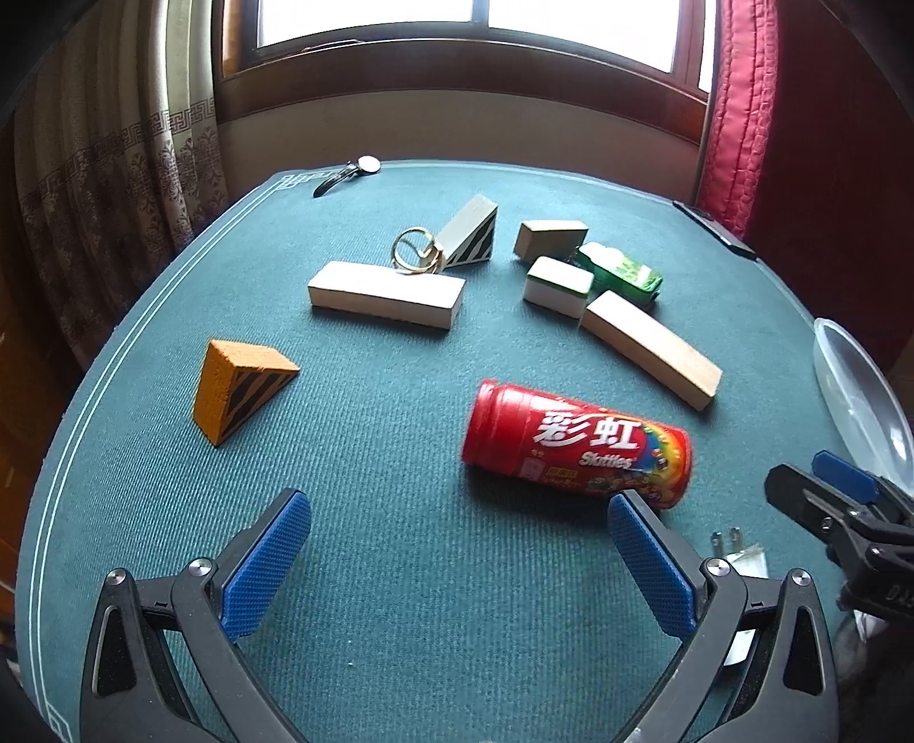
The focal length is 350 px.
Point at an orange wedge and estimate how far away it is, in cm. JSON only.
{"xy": [237, 389], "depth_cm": 13.3}
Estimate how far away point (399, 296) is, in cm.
18.4
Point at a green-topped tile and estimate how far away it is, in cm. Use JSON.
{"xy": [558, 284], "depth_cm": 19.6}
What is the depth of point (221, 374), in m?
0.131
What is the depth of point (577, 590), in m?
0.107
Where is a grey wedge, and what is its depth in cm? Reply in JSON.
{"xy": [469, 232], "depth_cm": 22.1}
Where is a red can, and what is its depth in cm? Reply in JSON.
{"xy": [577, 446], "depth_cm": 11.7}
